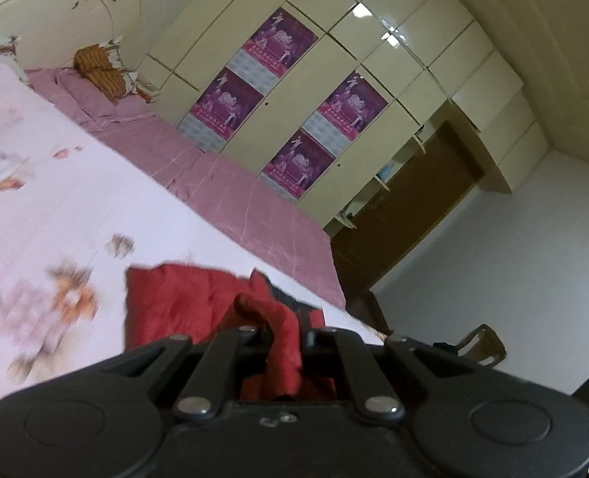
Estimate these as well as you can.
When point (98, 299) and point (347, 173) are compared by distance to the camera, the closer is point (98, 299).
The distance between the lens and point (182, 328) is 335 millimeters.
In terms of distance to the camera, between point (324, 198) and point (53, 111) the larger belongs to point (324, 198).
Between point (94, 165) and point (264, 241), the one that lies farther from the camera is point (264, 241).
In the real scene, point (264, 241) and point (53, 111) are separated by 1062 millimeters, point to point.
